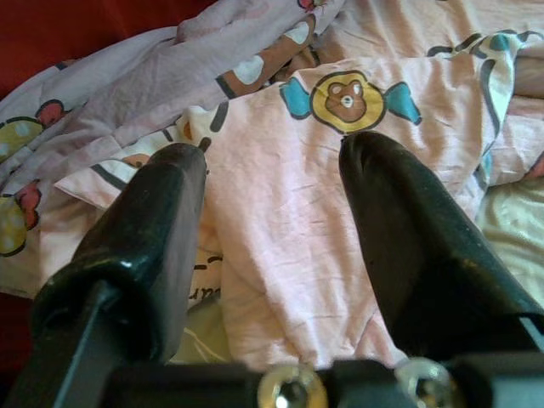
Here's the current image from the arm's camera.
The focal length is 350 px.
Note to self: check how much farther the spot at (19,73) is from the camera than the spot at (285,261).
0.090 metres farther.
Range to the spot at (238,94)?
It's 0.345 metres away.
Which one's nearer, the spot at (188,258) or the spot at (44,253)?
Should be the spot at (188,258).
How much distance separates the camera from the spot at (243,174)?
The camera is 0.281 metres from the spot at (243,174).
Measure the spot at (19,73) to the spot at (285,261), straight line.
I'd say 0.339 metres.
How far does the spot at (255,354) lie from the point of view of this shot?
The depth is 0.254 metres.
